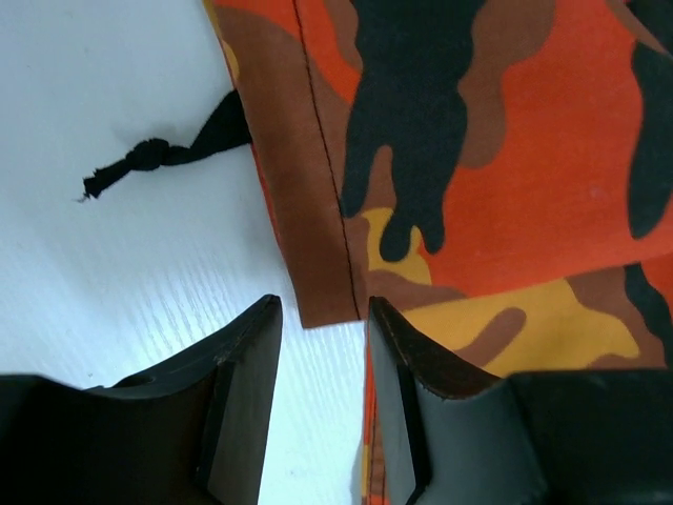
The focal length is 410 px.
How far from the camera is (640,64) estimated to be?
140 millimetres

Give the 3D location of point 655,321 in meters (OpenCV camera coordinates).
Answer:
(0.147, 0.029, 0.189)

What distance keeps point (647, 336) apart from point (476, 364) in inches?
3.26

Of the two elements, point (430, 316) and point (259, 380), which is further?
point (430, 316)

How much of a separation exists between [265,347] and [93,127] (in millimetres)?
94

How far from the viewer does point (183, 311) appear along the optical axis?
164 millimetres

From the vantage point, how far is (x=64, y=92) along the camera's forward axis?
0.130 m

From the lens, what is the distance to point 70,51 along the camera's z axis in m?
0.127

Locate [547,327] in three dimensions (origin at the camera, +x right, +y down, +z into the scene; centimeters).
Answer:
(9.3, 3.1, 18.4)

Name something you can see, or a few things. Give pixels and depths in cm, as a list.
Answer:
- cloth (527, 158): 14.9 cm

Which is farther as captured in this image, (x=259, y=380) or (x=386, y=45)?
(x=386, y=45)

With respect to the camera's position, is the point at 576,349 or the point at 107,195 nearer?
the point at 107,195

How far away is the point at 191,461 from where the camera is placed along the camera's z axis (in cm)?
6.3

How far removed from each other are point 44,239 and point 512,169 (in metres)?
0.172

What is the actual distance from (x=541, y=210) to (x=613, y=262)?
0.148 ft

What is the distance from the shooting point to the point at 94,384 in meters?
0.171

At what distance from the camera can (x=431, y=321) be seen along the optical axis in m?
0.174

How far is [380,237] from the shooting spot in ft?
0.516
